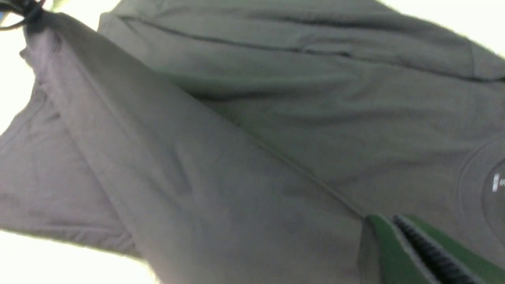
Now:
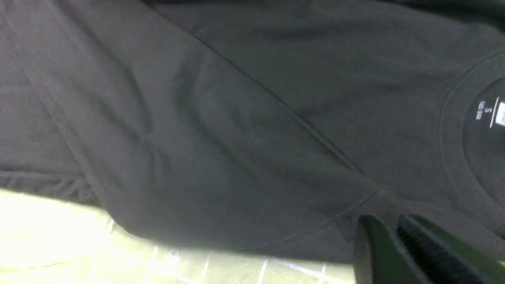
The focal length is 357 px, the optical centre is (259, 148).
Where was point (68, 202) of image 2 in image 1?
[125, 255]
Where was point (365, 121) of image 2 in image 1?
[389, 190]
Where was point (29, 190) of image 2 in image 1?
[93, 245]
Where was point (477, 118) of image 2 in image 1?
[494, 188]
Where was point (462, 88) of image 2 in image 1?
[476, 164]
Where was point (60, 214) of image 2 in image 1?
[116, 267]
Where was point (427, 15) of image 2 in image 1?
[437, 106]
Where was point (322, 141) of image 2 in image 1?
[351, 207]
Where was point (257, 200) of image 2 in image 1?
[293, 258]
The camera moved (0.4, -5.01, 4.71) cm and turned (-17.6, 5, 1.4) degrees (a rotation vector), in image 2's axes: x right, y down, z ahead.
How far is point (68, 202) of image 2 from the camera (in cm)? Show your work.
In image 1: (125, 255)
Lens distortion: small
Without the rotation = (125, 255) rotated by (17.6, -5, -1.4) degrees = (96, 148)
Disparity in y = 148 - 202 = -54 px
Pixels from centre = 148 - 148 = 0 px
Depth = (focal length × move down - pixels from centre × move ahead) / disparity = (357 × (-5.01) - 0 × 4.71) / (-54) = (-1788.57 - 0) / (-54) = -1788.57 / (-54) = 33.1 cm
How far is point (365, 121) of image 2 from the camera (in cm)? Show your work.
In image 1: (389, 190)
Lens distortion: small
Without the rotation = (389, 190) rotated by (17.6, -5, -1.4) degrees = (356, 77)
Disparity in y = 77 - 121 = -44 px
Pixels from centre = 77 - 148 = -71 px
Depth = (focal length × move down - pixels from centre × move ahead) / disparity = (357 × (-5.01) - (-71) × 4.71) / (-44) = (-1788.57 - (-334.41)) / (-44) = -1454.16 / (-44) = 33.0 cm
